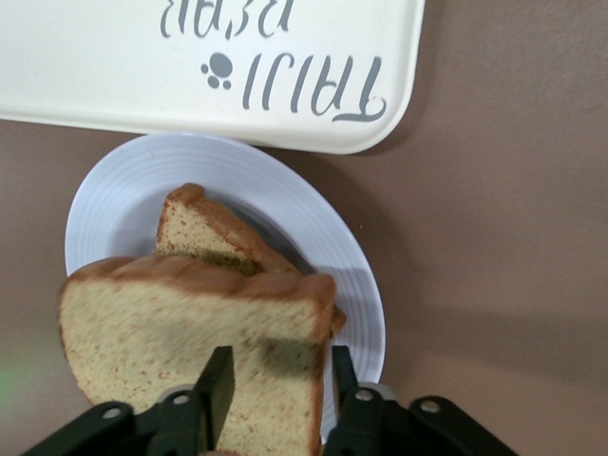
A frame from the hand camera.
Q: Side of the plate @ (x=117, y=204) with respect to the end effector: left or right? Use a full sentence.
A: To grasp the plate @ (x=117, y=204), the jaws have to slide left.
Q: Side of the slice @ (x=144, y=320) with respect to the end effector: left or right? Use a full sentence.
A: To grasp the slice @ (x=144, y=320), the jaws have to slide left.
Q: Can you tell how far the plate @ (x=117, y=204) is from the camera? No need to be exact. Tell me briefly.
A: The plate @ (x=117, y=204) is at a depth of 9 inches.
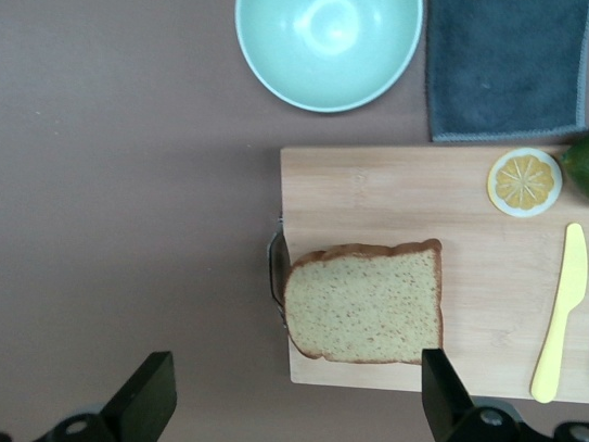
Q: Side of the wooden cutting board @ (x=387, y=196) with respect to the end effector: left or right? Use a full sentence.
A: To grasp the wooden cutting board, the jaws have to slide right.
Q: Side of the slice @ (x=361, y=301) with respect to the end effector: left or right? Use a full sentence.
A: To grasp the slice @ (x=361, y=301), the jaws have to slide right.
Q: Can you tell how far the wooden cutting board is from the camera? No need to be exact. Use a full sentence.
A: The wooden cutting board is at a depth of 14 inches.
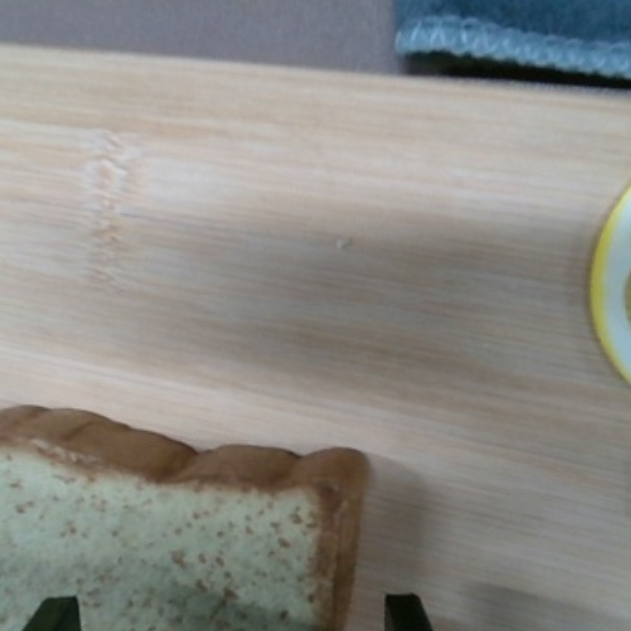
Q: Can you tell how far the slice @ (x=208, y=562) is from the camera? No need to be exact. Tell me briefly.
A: The slice @ (x=208, y=562) is at a depth of 6 inches.
